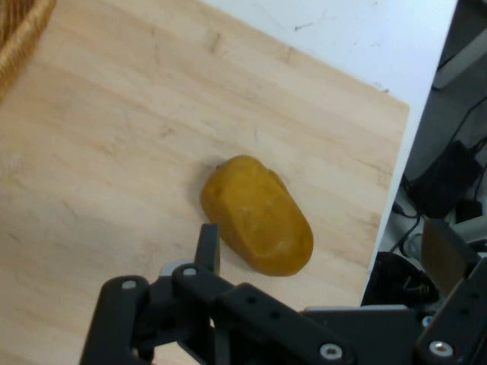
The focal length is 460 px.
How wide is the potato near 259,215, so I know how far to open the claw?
0.06 m

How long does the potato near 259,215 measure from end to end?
0.09 m

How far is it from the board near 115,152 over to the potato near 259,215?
0.12 m

